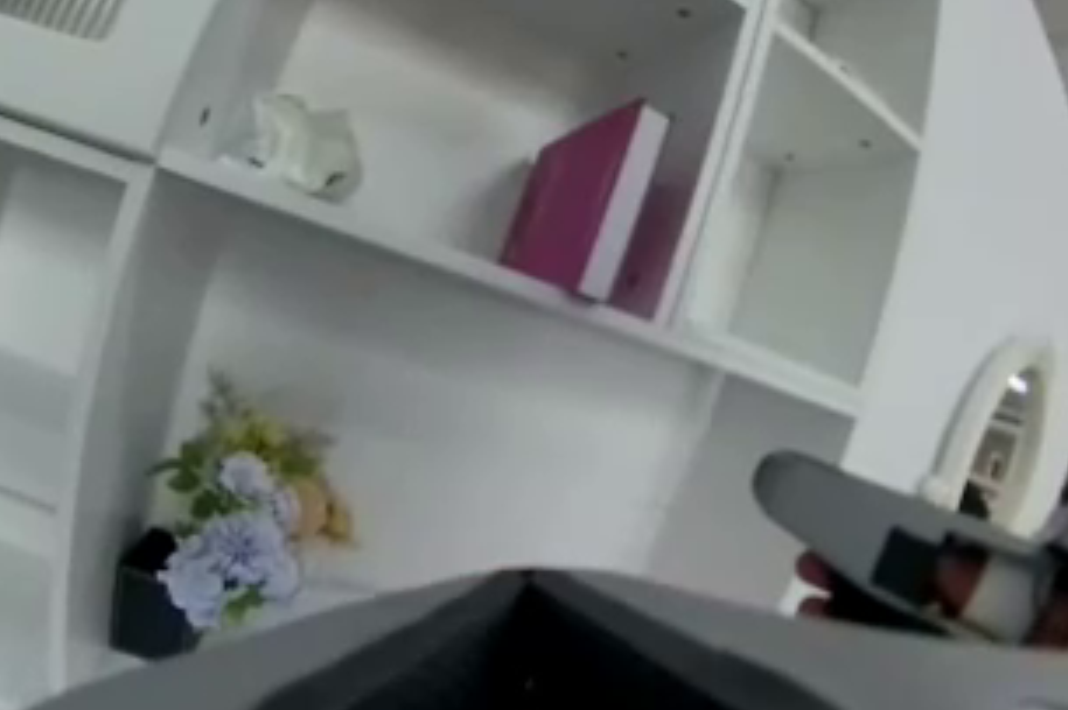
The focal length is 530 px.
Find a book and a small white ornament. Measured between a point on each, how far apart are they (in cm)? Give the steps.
Book: at (593, 201), depth ≈ 41.2 cm
Small white ornament: at (295, 141), depth ≈ 43.1 cm
Offset across the image ≈ 26.0 cm
Depth offset = 43.1 − 41.2 = 1.9 cm
Straight-line distance = √(offset across the image² + depth offset²) = √(26.0² + 1.9²) = 26.1 cm
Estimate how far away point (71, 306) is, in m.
0.502
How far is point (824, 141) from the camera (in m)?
0.595
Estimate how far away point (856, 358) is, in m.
0.541
